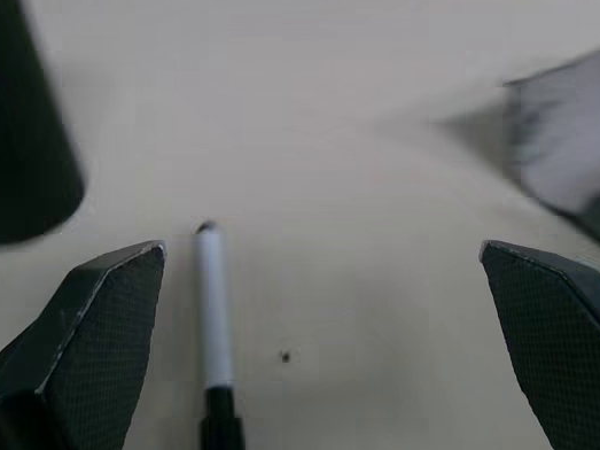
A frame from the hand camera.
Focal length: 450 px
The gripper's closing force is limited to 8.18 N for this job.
<question>What's the range from the camera to the point at (x=559, y=263)? Round it. Tell me briefly.</question>
<answer>Approximately 0.08 m.</answer>
<question>Tell me the distance from the camera to the marker at (x=211, y=320). Round it. Tell me briefly.</question>
<answer>Somewhere near 0.16 m.</answer>
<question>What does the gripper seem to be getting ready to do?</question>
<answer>Possibly pick up the marker</answer>
<question>Which is the more faraway one, the point at (x=215, y=238) or the point at (x=102, y=324)? Tell me briefly.</question>
<answer>I think the point at (x=215, y=238).</answer>
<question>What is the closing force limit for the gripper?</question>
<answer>The closing force limit is 8.18 N.</answer>
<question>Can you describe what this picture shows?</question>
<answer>Two dark gripper fingers are open above a pale surface with a light-bodied, black-ended marker, a dark rounded object at the upper left and a grey and dark object at the upper right.</answer>
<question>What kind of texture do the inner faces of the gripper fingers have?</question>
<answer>They have a fine, grid-like texture.</answer>
